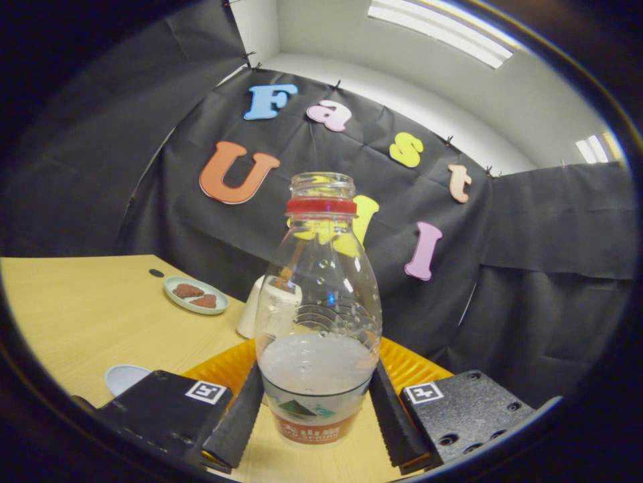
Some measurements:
straight-line distance the surface at (291, 369) to the surface at (198, 327) ... 490 millimeters
the surface at (463, 170) z distance from camera ... 1088 millimeters
d(the surface at (463, 170), the surface at (376, 236)) ... 828 millimeters
the surface at (221, 177) ↔ the surface at (248, 175) distance ... 120 millimeters
the surface at (376, 236) depth estimate ... 924 millimeters
the surface at (278, 160) vs the surface at (291, 369) closest ... The surface at (291, 369)
lens-to-surface at (221, 177) distance ... 842 millimeters
